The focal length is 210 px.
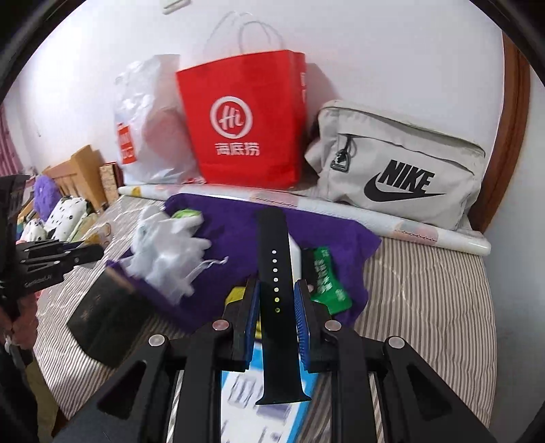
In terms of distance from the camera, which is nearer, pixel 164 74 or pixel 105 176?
pixel 164 74

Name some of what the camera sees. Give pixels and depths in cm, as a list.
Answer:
- dark book (105, 313): 17.4 cm
- black watch strap (274, 258): 13.3 cm

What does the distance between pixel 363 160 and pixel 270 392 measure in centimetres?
32.2

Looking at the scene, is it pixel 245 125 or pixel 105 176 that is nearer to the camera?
pixel 245 125

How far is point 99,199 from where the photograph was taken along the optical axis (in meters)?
0.736

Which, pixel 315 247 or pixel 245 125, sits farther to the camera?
pixel 245 125

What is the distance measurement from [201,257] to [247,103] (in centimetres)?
26.7

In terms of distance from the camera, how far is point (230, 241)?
0.327 m

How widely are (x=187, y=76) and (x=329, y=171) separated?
32.6 centimetres

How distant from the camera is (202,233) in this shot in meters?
0.343

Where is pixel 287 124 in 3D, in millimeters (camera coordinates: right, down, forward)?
(19, -180, 322)

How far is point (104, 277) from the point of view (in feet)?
0.695

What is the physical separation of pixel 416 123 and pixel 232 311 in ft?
1.169

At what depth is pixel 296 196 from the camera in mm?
352

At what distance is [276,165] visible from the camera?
15.11 inches

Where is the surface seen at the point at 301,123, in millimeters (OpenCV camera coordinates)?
(47, -204, 357)

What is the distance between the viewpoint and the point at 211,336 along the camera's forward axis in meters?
0.071

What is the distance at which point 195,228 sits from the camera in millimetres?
339
